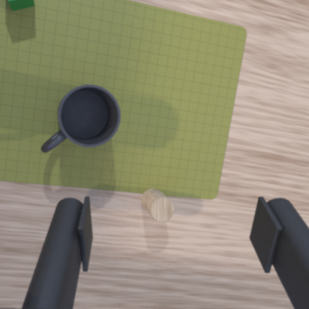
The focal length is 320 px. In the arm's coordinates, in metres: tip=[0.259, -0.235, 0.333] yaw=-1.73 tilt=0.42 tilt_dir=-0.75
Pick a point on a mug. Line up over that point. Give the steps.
Mug: pixel (86, 117)
Going straight down, the gripper lands at: (97, 146)
Offset right in the picture ≈ -0.005 m
Offset up in the picture ≈ 0.031 m
Picture right, in the arm's axes = (cos(yaw), sin(yaw)) = (cos(-1.73), sin(-1.73)) = (-0.159, -0.987)
Picture up, in the arm's axes = (-sin(yaw), cos(yaw)) = (0.987, -0.159)
Move = offset right × picture right + offset up × picture up = -0.005 × (-0.159, -0.987) + 0.031 × (0.987, -0.159) = (0.031, 0.000) m
Goal = tip + move = (0.259, -0.235) + (0.031, 0.000) = (0.290, -0.235) m
Length of the move = √(0.031² + 0.000²) = 0.031 m
Lined up already (within 0.02 m)? 0.031 ≥ 0.02, so no
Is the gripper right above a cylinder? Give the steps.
Cylinder: pixel (158, 205)
Going straight down, the gripper lands at: (97, 146)
Offset right in the picture ≈ 0.087 m
Offset up in the picture ≈ -0.090 m
Picture right, in the arm's axes = (cos(yaw), sin(yaw)) = (cos(-1.73), sin(-1.73)) = (-0.159, -0.987)
Picture up, in the arm's axes = (-sin(yaw), cos(yaw)) = (0.987, -0.159)
Move = offset right × picture right + offset up × picture up = 0.087 × (-0.159, -0.987) + (-0.090) × (0.987, -0.159) = (-0.103, -0.072) m
Goal = tip + move = (0.259, -0.235) + (-0.103, -0.072) = (0.156, -0.307) m
Length of the move = √((-0.103)² + (-0.072)²) = 0.126 m
Lined up (within 0.02 m)? 0.126 ≥ 0.02, so no
